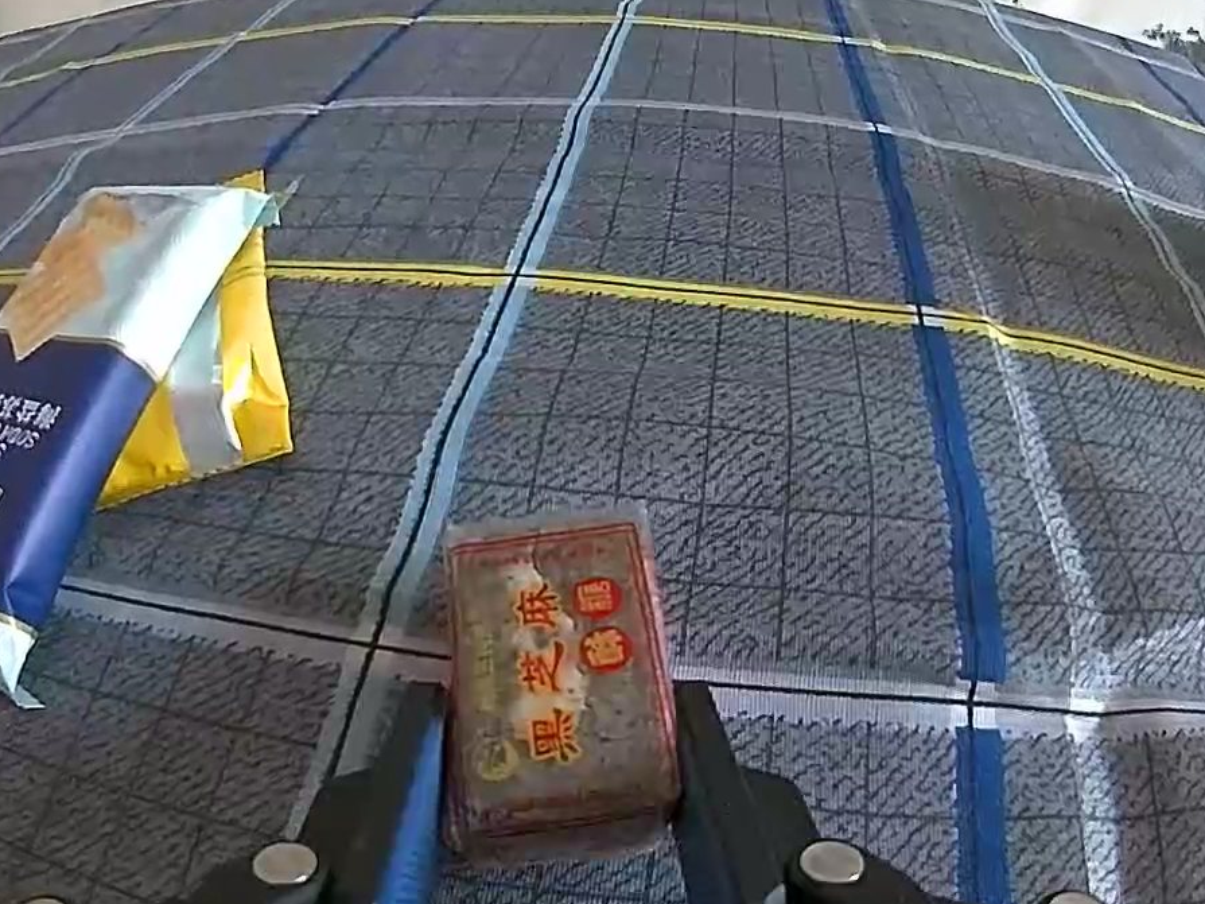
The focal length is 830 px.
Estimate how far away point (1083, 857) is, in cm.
10.4
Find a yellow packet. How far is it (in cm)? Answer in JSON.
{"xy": [225, 377], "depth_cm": 16.8}
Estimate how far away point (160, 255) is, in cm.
16.4
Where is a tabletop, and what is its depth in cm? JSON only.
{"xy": [836, 391], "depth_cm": 17.6}
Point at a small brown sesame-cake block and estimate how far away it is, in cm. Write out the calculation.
Position in the image: (559, 679)
Opposite edges: (451, 692), (670, 677)
Apparent span = sqrt((670 - 451)**2 + (692 - 677)**2) = 220 px
Physical span ~ 3.0 cm
Depth = focal length * physical span / apparent span = 830 * 3.0 / 220 = 11.3 cm
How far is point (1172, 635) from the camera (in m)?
0.128
